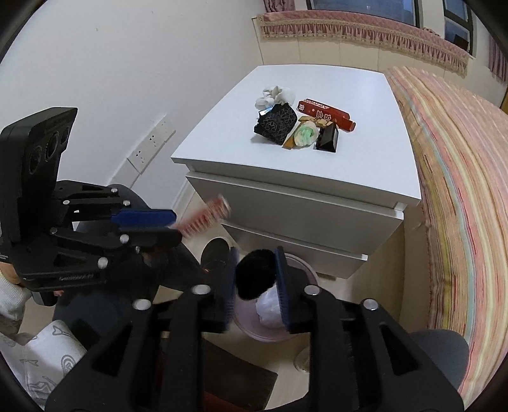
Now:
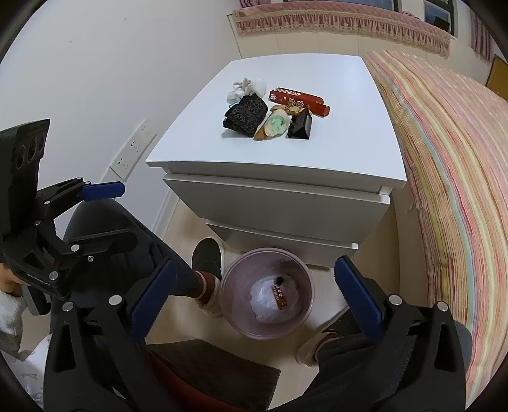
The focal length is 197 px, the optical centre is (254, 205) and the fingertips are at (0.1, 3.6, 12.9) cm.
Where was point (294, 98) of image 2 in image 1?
[322, 111]
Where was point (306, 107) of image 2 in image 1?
[333, 121]
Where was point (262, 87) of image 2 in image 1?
[291, 97]
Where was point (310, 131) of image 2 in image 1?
[336, 144]
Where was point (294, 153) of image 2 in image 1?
[320, 164]
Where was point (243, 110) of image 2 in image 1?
[275, 119]
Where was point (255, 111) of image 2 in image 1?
[286, 120]
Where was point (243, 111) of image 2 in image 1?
[276, 119]
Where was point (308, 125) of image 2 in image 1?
[335, 139]
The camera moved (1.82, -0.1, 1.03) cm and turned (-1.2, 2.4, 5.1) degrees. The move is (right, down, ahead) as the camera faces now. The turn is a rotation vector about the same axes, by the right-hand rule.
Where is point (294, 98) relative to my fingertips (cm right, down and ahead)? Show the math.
Match in image 1: (322, 111)
Lens distortion: too large to triangulate
Depth ≈ 23.2 cm
Right of the camera ≈ 5.4 cm
Down from the camera ≈ -14.4 cm
Offset = (right, down, depth) - fingertips = (5.4, -14.4, 23.2) - (0.1, 3.6, 12.9) = (5.3, -18.0, 10.3) cm
Would the fingertips close on that exact spot? no
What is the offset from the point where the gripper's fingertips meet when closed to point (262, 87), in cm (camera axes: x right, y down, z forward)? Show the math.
Match in image 1: (291, 97)
Lens distortion: too large to triangulate
Depth ≈ 25.3 cm
Right of the camera ≈ 1.1 cm
Down from the camera ≈ -17.5 cm
Offset = (right, down, depth) - fingertips = (1.1, -17.5, 25.3) - (0.1, 3.6, 12.9) = (1.0, -21.1, 12.4) cm
Would the fingertips close on that exact spot? no
